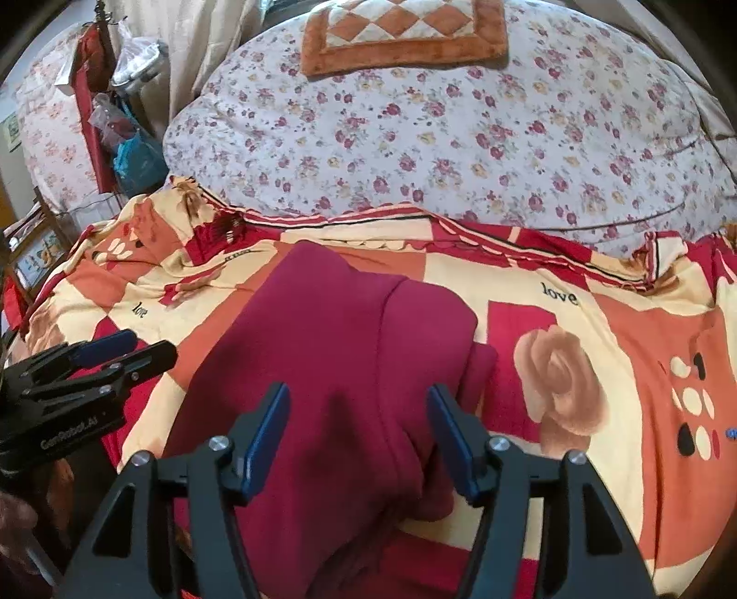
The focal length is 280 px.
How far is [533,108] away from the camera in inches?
11.99

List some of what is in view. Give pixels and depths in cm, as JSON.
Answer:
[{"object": "dark red garment", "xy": [341, 349], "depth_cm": 18.4}]

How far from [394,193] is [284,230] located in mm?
214

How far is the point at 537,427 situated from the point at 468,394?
0.068 m

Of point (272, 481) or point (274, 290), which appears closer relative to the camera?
point (272, 481)

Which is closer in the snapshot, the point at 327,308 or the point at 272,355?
the point at 272,355

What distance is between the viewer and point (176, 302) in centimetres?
37.7

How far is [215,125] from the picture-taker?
551 millimetres

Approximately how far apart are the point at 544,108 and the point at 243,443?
56.4 cm

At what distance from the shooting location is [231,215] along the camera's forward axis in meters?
0.533

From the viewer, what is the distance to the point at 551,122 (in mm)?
302

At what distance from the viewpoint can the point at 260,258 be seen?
0.437m

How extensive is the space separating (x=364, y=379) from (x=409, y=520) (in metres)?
0.101

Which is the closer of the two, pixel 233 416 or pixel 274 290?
pixel 233 416

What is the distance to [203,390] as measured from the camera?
183 millimetres

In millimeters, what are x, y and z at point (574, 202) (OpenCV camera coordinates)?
(343, -177, 319)

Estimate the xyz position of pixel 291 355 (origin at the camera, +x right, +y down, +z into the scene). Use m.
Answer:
(-0.044, 0.027, 0.188)

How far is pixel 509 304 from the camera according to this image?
0.929 feet
